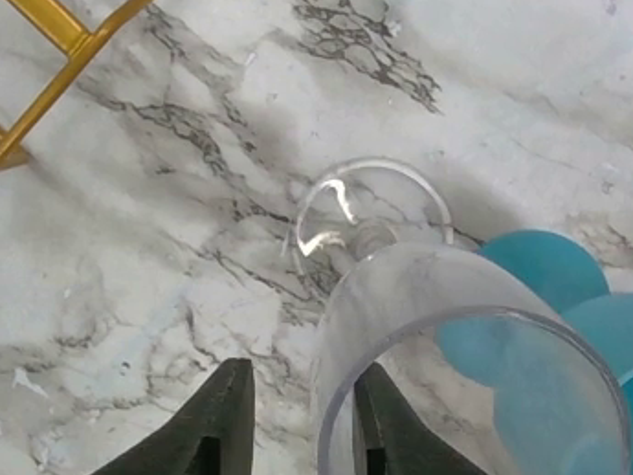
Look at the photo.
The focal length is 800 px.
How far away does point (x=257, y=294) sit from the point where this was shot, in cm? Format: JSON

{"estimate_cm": 34.2}

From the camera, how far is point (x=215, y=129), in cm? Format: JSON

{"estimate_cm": 32.9}

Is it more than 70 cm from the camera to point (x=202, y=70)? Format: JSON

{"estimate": false}

